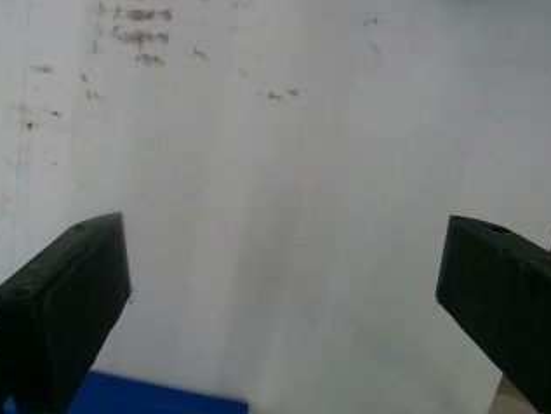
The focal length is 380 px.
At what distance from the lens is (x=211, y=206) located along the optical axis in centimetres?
20.8

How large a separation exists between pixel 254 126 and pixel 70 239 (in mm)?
137

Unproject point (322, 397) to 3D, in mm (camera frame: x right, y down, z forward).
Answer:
(28, 115, 231)

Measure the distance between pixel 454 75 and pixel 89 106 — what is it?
19.2 cm

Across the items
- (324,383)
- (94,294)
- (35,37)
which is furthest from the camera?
(324,383)

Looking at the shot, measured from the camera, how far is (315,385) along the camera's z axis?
229mm

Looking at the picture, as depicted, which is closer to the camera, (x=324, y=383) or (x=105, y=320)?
(x=105, y=320)

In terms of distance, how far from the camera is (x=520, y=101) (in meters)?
0.20

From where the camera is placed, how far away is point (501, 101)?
0.20 m

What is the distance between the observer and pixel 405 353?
226mm

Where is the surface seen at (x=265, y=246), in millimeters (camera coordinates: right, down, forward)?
(-6, 22, 213)

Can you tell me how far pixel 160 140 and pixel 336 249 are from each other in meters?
0.11

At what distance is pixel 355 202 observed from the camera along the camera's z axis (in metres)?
0.21

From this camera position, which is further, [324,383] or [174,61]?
[324,383]

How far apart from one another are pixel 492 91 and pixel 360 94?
0.07 meters

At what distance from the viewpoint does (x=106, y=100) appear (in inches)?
7.77

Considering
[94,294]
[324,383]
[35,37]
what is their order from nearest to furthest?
[94,294] → [35,37] → [324,383]

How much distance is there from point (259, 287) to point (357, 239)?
0.06 meters

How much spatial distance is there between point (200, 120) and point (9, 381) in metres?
0.16

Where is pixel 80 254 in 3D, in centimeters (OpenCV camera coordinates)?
(-3.8, 0.9, 7.1)

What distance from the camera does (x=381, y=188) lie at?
207mm

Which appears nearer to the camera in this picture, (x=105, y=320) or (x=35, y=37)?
(x=105, y=320)

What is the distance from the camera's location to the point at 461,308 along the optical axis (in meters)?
0.09
